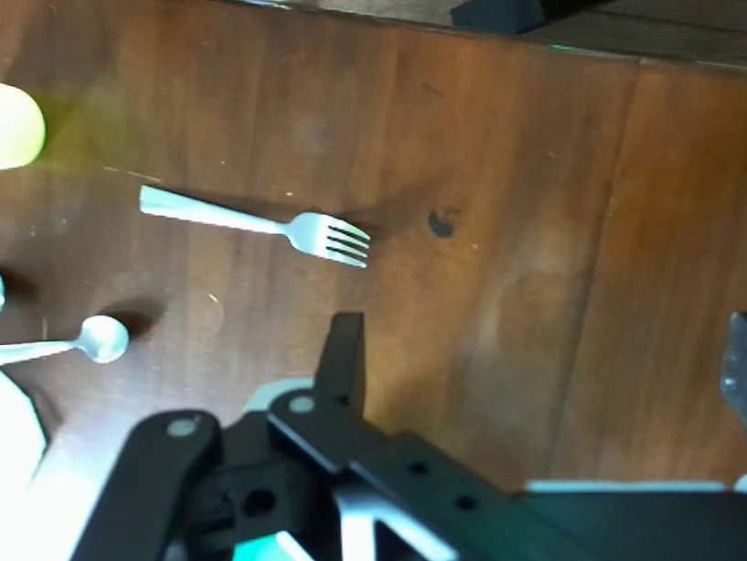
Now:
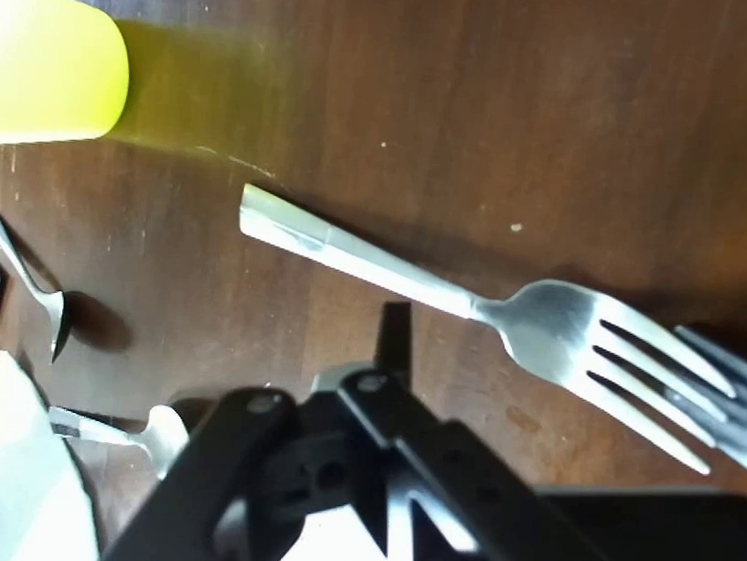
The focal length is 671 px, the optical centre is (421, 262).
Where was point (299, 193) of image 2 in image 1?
[177, 188]
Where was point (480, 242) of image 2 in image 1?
[274, 201]
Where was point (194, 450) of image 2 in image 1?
on the gripper
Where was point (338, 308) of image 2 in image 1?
[207, 241]
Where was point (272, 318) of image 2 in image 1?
[166, 254]
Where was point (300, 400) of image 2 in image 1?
[188, 292]
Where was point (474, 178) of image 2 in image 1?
[269, 174]
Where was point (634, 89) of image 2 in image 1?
[328, 138]
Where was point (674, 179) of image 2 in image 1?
[345, 170]
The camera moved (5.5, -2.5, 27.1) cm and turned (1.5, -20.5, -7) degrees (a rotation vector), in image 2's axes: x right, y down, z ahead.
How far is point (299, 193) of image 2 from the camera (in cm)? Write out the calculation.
In image 1: (177, 188)
Lens distortion: small
Corrected for the turn = (177, 188) rotated by (-1.5, 20.5, 7) degrees = (436, 196)
Disparity in x = 436 - 299 = 137 px
Pixels from centre = 436 - 421 = 15 px
Depth = (focal length * move right - pixels from centre * move ahead) / disparity = (671 * 5.5 - 15 * 27.1) / 137 = (3690.5 - 406.5) / 137 = 3284 / 137 = 24.0 cm
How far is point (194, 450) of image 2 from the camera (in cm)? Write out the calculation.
In image 1: it moves with the camera, so can't triangulate
Depth by eye: about 10.3 cm
